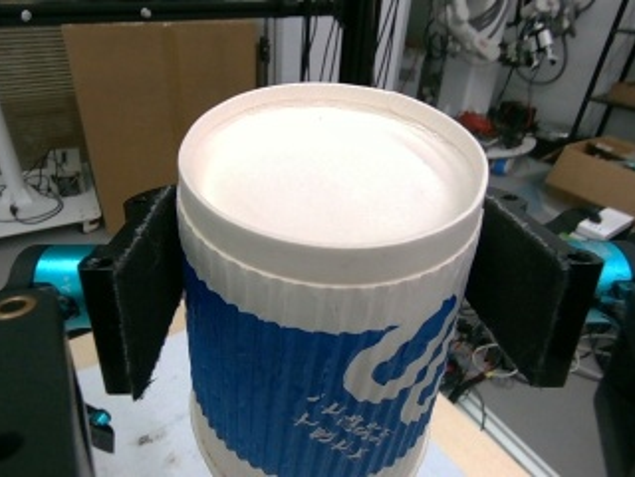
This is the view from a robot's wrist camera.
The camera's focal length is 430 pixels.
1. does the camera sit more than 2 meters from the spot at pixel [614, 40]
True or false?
True
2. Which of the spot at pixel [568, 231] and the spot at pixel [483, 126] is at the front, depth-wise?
The spot at pixel [568, 231]
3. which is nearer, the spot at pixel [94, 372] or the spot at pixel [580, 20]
The spot at pixel [94, 372]
